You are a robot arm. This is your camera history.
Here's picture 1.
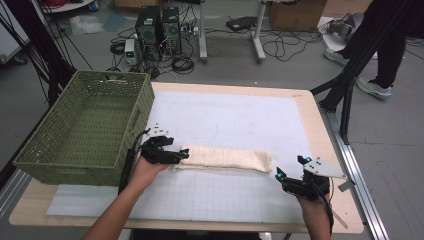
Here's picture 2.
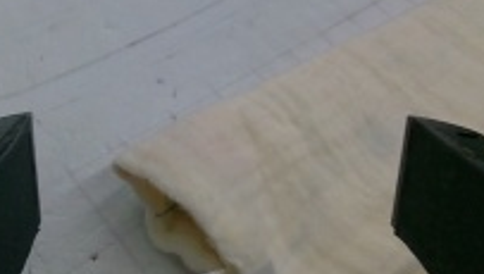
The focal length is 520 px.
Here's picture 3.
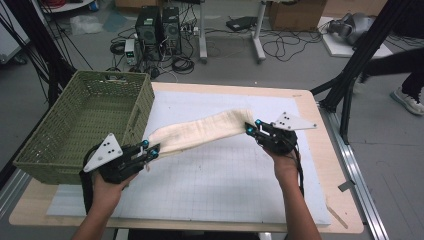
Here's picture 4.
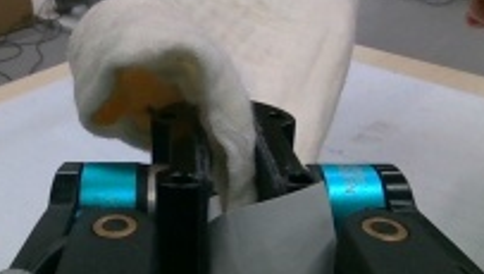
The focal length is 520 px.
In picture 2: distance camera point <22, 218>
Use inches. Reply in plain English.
The z-distance from the camera to point <22, 218> is 3.5 inches.

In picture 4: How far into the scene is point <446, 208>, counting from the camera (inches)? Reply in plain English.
The image puts point <446, 208> at a depth of 15.4 inches.

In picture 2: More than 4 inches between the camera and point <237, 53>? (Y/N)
Y

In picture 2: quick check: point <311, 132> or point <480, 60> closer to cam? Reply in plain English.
Between point <311, 132> and point <480, 60>, the one that comes first in depth is point <311, 132>.

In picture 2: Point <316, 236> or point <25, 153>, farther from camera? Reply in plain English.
From the camera's viewpoint, the farther of point <316, 236> and point <25, 153> is point <316, 236>.

